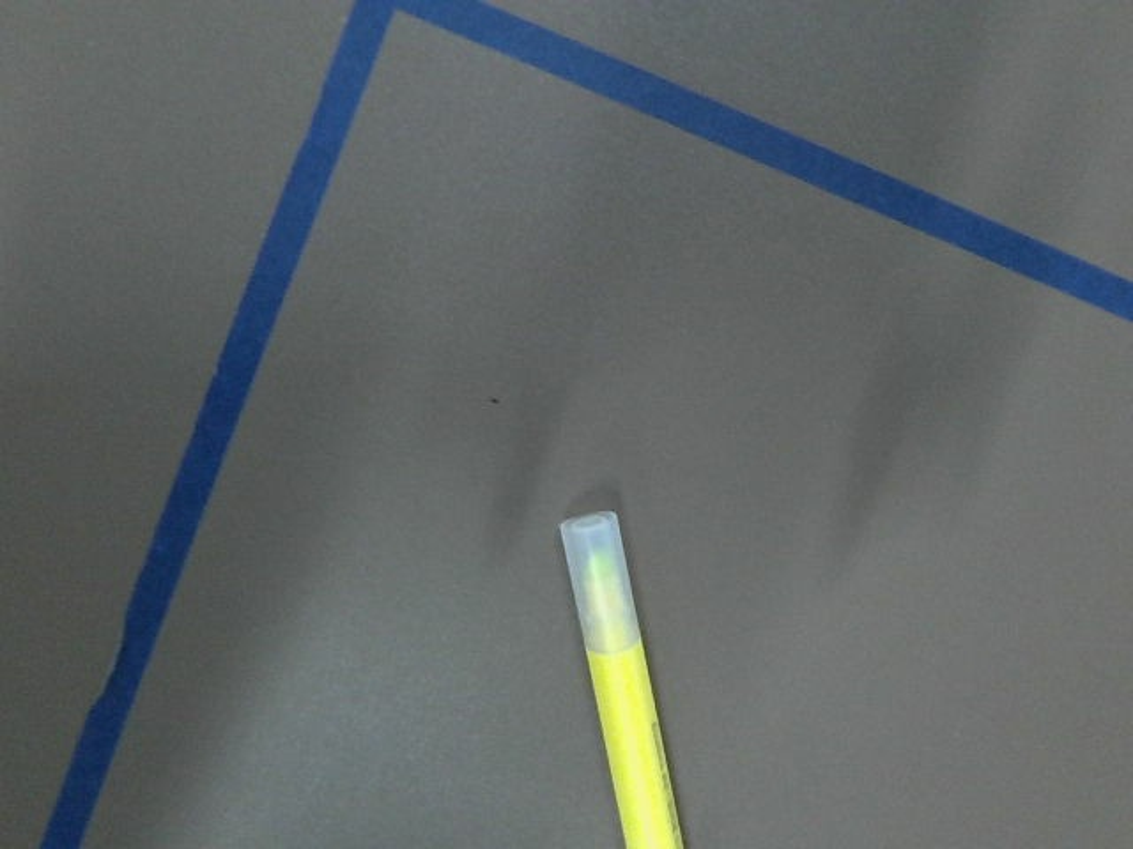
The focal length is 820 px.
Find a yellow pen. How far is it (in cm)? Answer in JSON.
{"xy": [592, 538], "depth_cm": 21.8}
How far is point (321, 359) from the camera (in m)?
0.22
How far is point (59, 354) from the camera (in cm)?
21.2
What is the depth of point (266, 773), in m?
0.23
